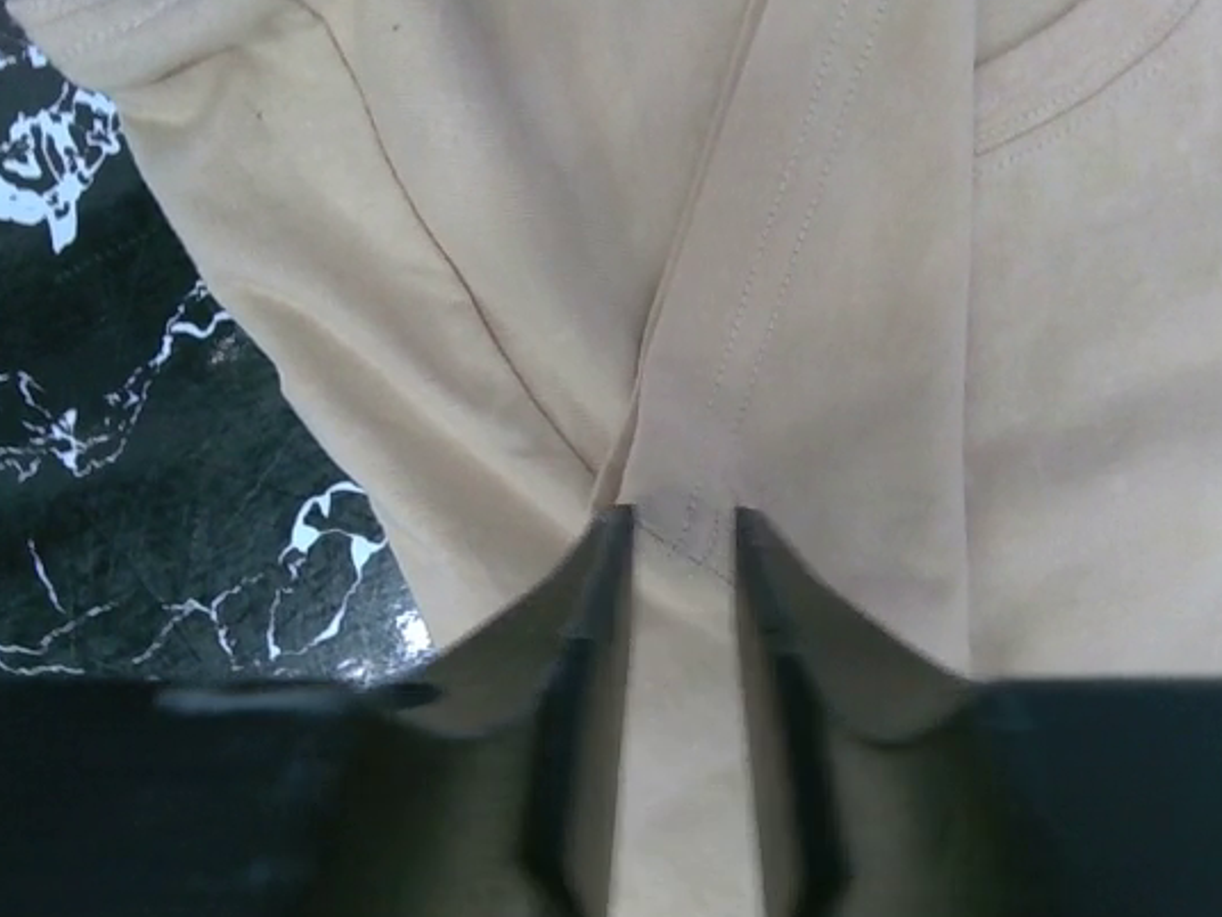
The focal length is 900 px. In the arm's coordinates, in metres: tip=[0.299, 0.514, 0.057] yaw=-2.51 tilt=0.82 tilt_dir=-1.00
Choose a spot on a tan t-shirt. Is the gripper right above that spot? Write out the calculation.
Tan t-shirt: at (623, 174)
Spot straight below the gripper: (673, 503)
Offset right in the image ≈ -0.009 m
Offset up in the image ≈ 0.066 m
Image right, in the arm's axes = (cos(yaw), sin(yaw)) = (cos(-2.51), sin(-2.51)) = (-0.807, -0.590)
Image up, in the arm's axes = (-sin(yaw), cos(yaw)) = (0.590, -0.807)
Move = offset right × image right + offset up × image up = -0.009 × (-0.807, -0.590) + 0.066 × (0.590, -0.807) = (0.046, -0.048) m
Target = tip + move = (0.299, 0.514) + (0.046, -0.048) = (0.345, 0.466) m
Length of the move = √(0.046² + (-0.048)²) = 0.066 m
Lined up (within 0.02 m)? 0.066 ≥ 0.02, so no
